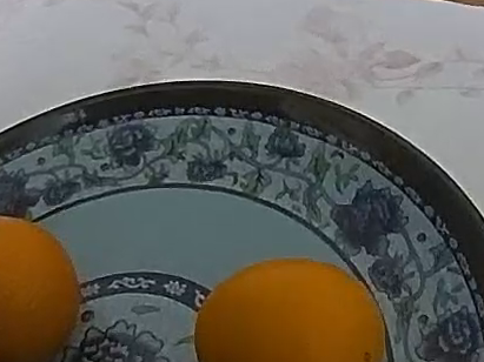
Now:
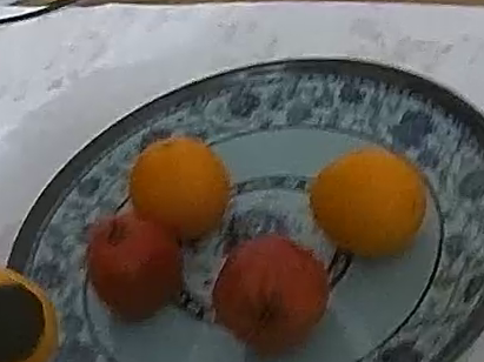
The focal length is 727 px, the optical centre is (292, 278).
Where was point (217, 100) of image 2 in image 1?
[94, 134]
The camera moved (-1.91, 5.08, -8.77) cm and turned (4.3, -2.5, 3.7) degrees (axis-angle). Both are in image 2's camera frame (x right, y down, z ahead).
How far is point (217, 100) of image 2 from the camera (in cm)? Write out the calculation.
In image 1: (94, 134)
Lens distortion: too large to triangulate
Estimated depth ≈ 29.1 cm
